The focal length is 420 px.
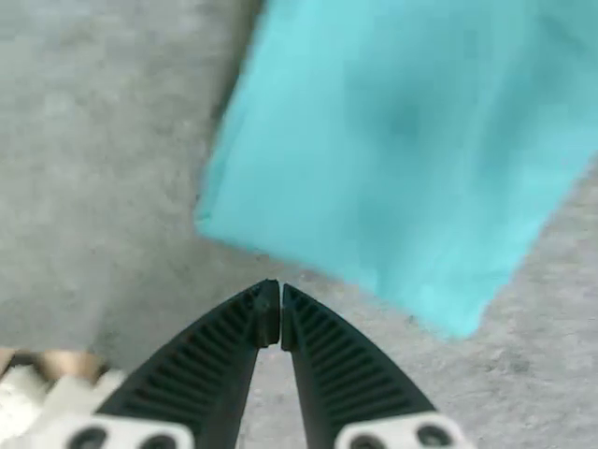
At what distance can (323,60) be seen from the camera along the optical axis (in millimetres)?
188

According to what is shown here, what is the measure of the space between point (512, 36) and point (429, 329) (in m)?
0.17

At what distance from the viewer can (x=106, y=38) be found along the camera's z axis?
0.627 ft

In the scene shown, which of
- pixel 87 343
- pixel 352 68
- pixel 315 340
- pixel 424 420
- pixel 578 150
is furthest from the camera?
pixel 87 343

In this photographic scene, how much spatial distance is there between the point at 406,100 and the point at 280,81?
60 millimetres

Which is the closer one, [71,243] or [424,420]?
[424,420]

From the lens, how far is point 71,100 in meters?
0.20

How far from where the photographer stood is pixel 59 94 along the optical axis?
0.653 ft

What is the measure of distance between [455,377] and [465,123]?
0.17 m

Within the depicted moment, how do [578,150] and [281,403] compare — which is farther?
[281,403]

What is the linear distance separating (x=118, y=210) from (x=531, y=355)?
263 mm

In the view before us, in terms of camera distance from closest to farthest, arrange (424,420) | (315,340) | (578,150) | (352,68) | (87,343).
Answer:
(424,420)
(315,340)
(352,68)
(578,150)
(87,343)

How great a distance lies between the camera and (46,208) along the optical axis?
8.63 inches

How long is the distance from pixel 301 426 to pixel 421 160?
7.43 inches

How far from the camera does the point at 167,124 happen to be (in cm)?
20.7

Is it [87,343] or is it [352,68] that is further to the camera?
[87,343]

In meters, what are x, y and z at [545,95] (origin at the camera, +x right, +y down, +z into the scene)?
(0.114, -0.062, 0.203)

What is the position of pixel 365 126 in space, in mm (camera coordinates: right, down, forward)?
(27, -46, 199)

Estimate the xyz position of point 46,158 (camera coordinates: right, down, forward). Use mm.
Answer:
(-130, -33, 210)

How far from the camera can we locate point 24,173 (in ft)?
0.70

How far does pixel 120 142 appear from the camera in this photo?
0.21 meters

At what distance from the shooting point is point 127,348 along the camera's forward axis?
0.829 feet

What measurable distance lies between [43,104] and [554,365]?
329mm
